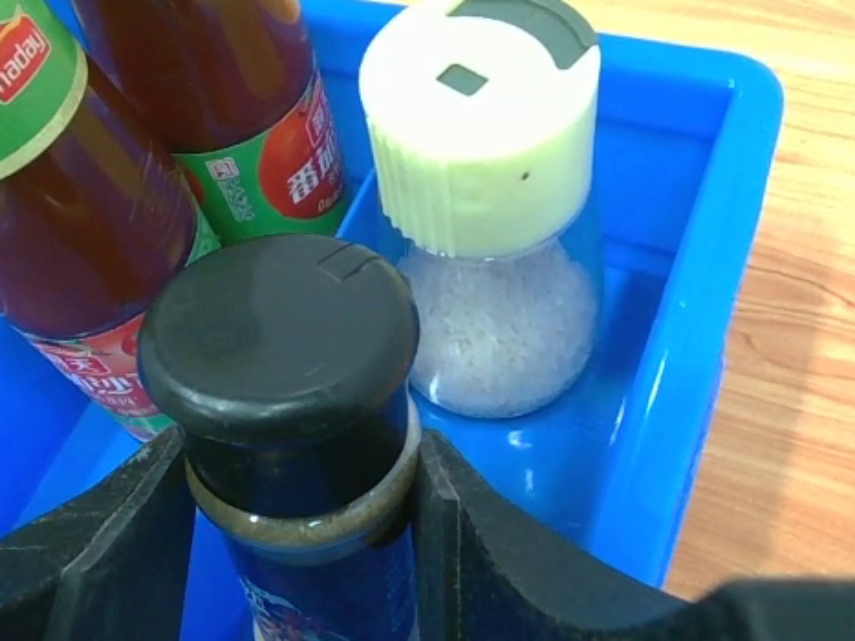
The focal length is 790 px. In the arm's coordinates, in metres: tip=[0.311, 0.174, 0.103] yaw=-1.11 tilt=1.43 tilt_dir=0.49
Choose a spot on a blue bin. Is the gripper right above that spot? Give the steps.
Blue bin: at (702, 277)
Where the gripper would land: (303, 450)
Offset right in the image ≈ 0.078 m
Offset up in the image ≈ 0.032 m
Image right, in the arm's axes = (cos(yaw), sin(yaw)) = (cos(-1.11), sin(-1.11)) = (0.445, -0.896)
Image up, in the arm's axes = (-sin(yaw), cos(yaw)) = (0.896, 0.445)
Move = offset right * image right + offset up * image up = 0.078 * (0.445, -0.896) + 0.032 * (0.896, 0.445) = (0.063, -0.056) m
Target = tip + move = (0.311, 0.174) + (0.063, -0.056) = (0.374, 0.118) m
Length of the move = sqrt(0.063^2 + (-0.056)^2) = 0.084 m
Lined up (within 0.02 m)? 0.084 >= 0.02, so no
